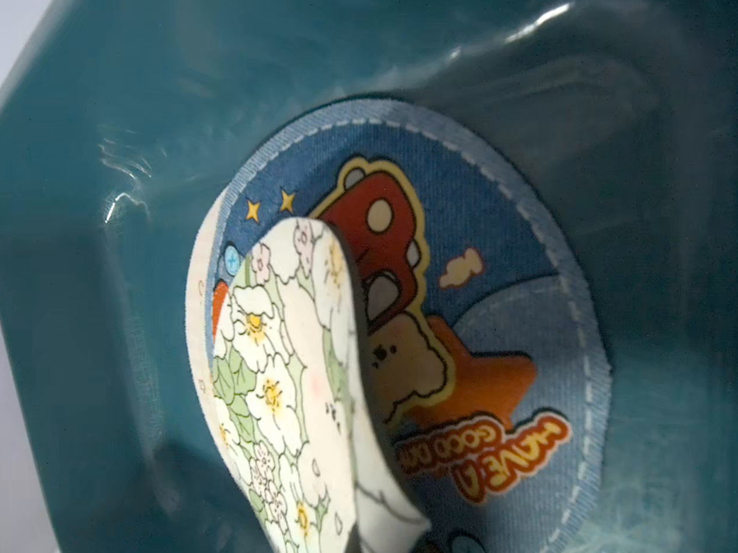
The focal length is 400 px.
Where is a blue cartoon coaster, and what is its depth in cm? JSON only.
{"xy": [488, 377], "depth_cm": 11.4}
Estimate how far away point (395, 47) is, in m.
0.117
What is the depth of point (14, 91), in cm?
15.2
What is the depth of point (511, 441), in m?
0.114
